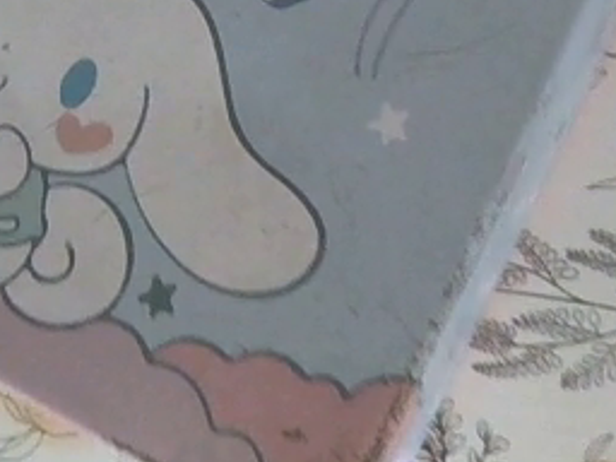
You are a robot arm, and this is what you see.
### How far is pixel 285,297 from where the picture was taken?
approx. 5.2 inches

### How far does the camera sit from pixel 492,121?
approx. 5.1 inches

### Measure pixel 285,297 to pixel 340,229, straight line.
approx. 0.5 inches

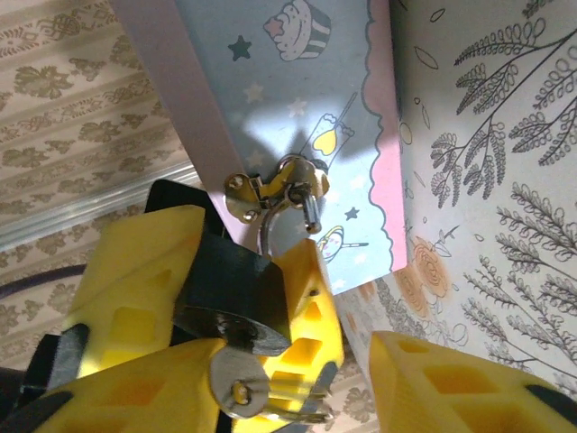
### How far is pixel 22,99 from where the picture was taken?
approx. 19.6 inches

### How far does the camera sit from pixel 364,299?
approx. 13.9 inches

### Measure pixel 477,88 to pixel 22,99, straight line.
approx. 24.0 inches

